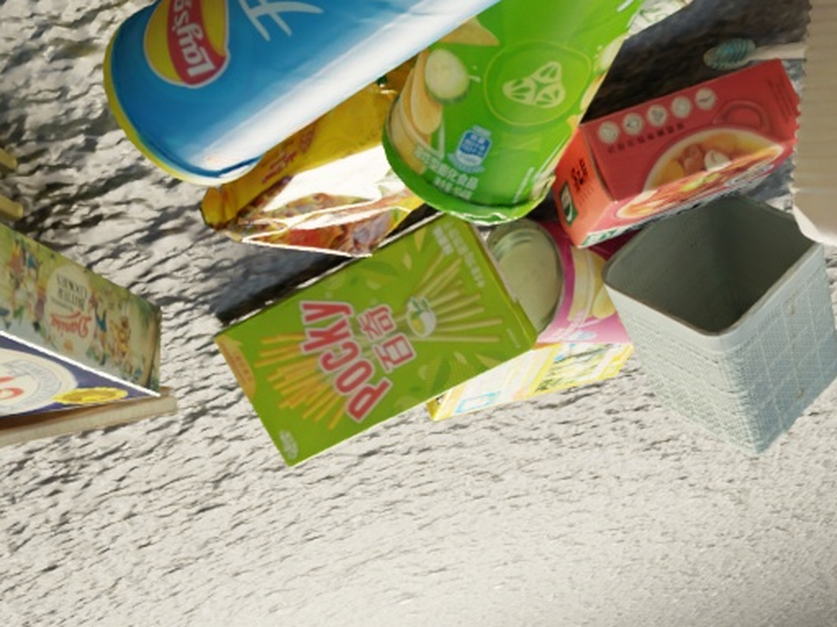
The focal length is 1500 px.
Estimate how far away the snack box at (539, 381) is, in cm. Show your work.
Edges: (426, 405), (630, 355)
Actual span ≈ 13.7 cm
Span in pixels = sqrt((630 - 426)^2 + (405 - 355)^2) = 210 px
Depth = focal length * actual span / span in pixels = 1500 * 13.7 / 210 = 97.9 cm
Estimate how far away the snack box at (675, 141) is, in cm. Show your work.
Edges: (551, 197), (798, 107)
Actual span ≈ 13.1 cm
Span in pixels = sqrt((798 - 551)^2 + (197 - 107)^2) = 263 px
Depth = focal length * actual span / span in pixels = 1500 * 13.1 / 263 = 74.7 cm
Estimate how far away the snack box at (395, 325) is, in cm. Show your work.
Edges: (253, 408), (502, 278)
Actual span ≈ 15.1 cm
Span in pixels = sqrt((502 - 253)^2 + (408 - 278)^2) = 281 px
Depth = focal length * actual span / span in pixels = 1500 * 15.1 / 281 = 80.6 cm
